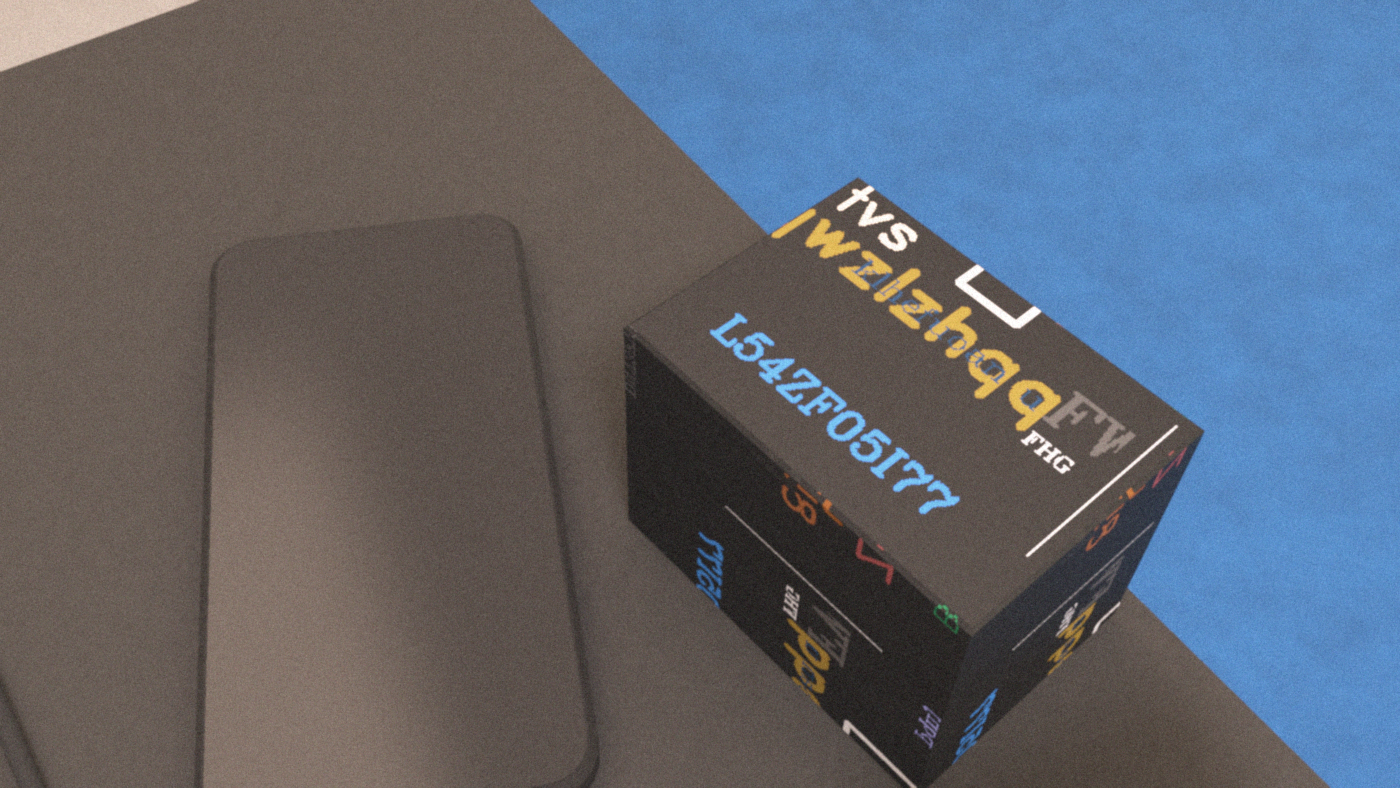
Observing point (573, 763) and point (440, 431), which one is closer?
point (573, 763)

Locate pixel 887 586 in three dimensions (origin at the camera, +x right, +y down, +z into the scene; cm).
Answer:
(2.9, 2.9, 22.0)

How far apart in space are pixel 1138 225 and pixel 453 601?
1.278m

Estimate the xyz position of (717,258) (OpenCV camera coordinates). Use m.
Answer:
(0.004, -0.031, 0.335)

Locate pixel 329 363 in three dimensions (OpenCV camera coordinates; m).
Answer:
(-0.078, -0.006, 0.302)

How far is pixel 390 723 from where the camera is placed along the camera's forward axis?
0.252 m

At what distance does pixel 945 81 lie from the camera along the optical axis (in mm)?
1564

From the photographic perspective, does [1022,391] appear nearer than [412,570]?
Yes

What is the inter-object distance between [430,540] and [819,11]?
144.8 cm

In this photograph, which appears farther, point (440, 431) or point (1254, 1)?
point (1254, 1)

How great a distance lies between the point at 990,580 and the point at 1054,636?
0.045 m

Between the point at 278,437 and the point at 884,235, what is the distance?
12.8 centimetres

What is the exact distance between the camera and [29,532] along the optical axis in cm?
28.5

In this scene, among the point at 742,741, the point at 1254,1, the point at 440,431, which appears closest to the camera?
the point at 742,741

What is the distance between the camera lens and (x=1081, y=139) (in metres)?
1.511

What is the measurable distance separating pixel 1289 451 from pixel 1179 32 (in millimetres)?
586

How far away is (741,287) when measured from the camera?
9.78 inches

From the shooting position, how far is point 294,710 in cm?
25.3

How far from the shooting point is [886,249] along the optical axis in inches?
10.04

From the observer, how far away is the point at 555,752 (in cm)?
25.0

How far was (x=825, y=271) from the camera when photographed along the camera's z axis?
25.1cm

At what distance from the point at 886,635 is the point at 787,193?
124.6 cm

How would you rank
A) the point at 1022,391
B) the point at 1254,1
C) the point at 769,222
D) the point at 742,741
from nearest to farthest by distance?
the point at 1022,391
the point at 742,741
the point at 769,222
the point at 1254,1
